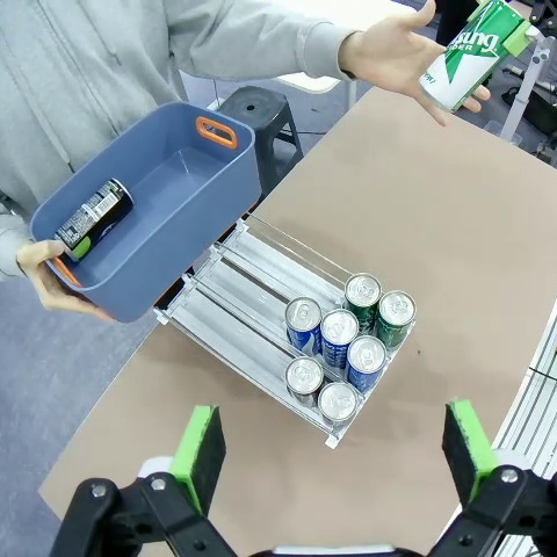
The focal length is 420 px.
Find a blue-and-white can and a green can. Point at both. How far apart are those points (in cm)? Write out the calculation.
Blue-and-white can: at (368, 354), depth ≈ 54.1 cm
Green can: at (396, 313), depth ≈ 56.5 cm
Gap in the image plane ≈ 6.5 cm
Depth gap = 56.5 - 54.1 = 2.4 cm
Distance = sqrt(gap in the image plane^2 + depth gap^2) = sqrt(6.5^2 + 2.4^2) = 6.9 cm
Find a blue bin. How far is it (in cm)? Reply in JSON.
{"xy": [185, 161], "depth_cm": 61.7}
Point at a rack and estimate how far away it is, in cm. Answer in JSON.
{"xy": [229, 306], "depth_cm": 71.3}
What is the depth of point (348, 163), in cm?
86.3
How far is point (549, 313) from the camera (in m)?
0.723
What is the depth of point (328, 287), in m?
0.733
